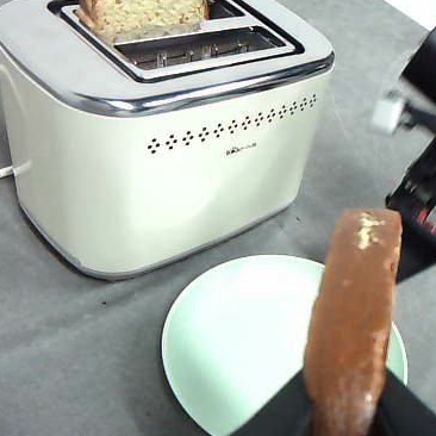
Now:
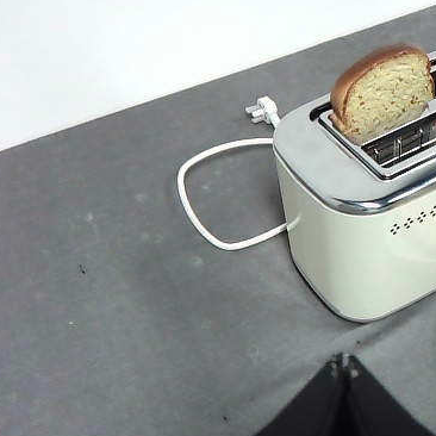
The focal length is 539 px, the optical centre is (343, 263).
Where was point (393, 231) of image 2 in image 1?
[152, 149]
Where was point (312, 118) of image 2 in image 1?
[51, 10]
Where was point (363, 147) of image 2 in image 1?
[117, 46]
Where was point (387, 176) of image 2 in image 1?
[145, 79]
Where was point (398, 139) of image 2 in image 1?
[163, 56]
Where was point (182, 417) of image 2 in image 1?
out of view
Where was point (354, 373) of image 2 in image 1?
on the gripper
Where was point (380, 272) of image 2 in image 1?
[135, 206]
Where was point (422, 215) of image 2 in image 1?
[188, 135]
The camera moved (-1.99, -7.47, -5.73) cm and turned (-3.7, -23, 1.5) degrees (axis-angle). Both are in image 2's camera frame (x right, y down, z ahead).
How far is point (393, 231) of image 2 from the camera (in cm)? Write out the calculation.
Same point in image 1: (152, 149)
Lens distortion: small
With the camera's turn undone = (152, 149) rotated by (3.7, 23, -1.5) degrees = (372, 121)
Disparity in y = 121 - 231 = -110 px
Pixels from centre = 121 - 263 = -142 px
Depth = (focal length * move down - pixels from centre * move ahead) / disparity = (539 * (-7.47) - (-142) * (-5.73)) / (-110) = (-4026.33 - 813.66) / (-110) = -4839.99 / (-110) = 44.0 cm
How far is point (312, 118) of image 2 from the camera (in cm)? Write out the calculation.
Same point in image 1: (51, 10)
Lens distortion: small
With the camera's turn undone = (51, 10) rotated by (3.7, 23, -1.5) degrees = (281, 4)
Disparity in y = 4 - 118 = -114 px
Pixels from centre = 4 - 263 = -259 px
Depth = (focal length * move down - pixels from centre * move ahead) / disparity = (539 * (-7.47) - (-259) * (-5.73)) / (-114) = (-4026.33 - 1484.07) / (-114) = -5510.4 / (-114) = 48.3 cm
